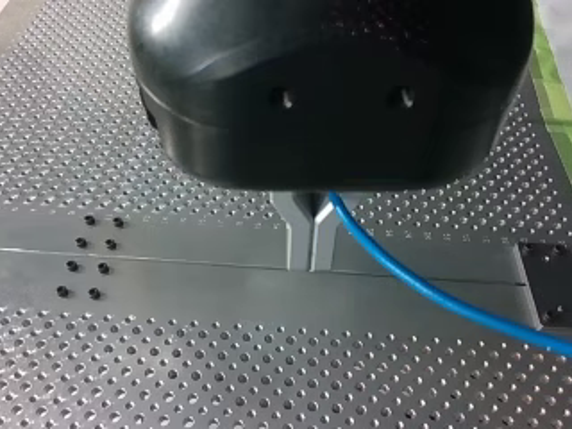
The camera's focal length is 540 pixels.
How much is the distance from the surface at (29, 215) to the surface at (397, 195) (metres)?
0.401 metres
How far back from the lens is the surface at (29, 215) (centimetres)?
57.1 centimetres
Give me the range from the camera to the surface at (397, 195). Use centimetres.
61.6 centimetres
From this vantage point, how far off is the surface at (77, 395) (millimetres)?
442 millimetres
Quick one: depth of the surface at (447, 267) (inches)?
21.7 inches
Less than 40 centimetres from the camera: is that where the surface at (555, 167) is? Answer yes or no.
No
